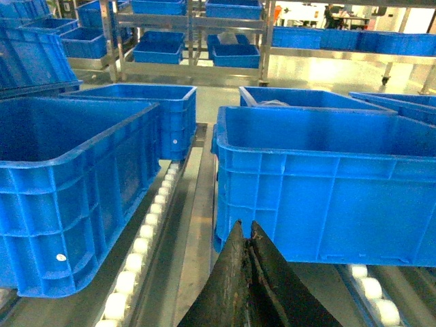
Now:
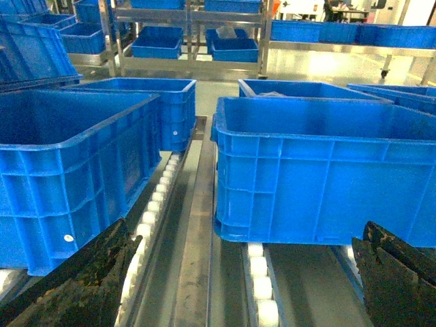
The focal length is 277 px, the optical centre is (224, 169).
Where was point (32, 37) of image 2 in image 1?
[32, 43]
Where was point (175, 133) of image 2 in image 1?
[175, 141]
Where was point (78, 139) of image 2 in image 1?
[72, 155]
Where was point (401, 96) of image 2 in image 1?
[404, 106]
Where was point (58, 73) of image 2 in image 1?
[58, 79]
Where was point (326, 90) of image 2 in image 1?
[328, 98]
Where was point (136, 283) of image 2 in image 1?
[132, 304]
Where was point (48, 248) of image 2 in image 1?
[39, 268]
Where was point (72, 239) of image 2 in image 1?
[65, 258]
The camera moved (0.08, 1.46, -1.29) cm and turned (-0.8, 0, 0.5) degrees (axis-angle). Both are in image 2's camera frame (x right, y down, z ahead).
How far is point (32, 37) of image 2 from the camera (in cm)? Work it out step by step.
Same point in image 1: (32, 43)
Lens distortion: small
Corrected for the turn = (32, 43) rotated by (0.8, 0, -0.5) degrees = (30, 40)
Disparity in y = 40 - 37 = 3 px, too small to triangulate
Depth by eye ≈ 82.9 cm
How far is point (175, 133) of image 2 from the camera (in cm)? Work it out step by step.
Same point in image 1: (175, 141)
Lens distortion: small
Corrected for the turn = (175, 141) rotated by (0.8, 0, -0.5) degrees = (175, 138)
Disparity in y = 138 - 133 = 5 px, too small to triangulate
Depth by eye ≈ 72.9 cm
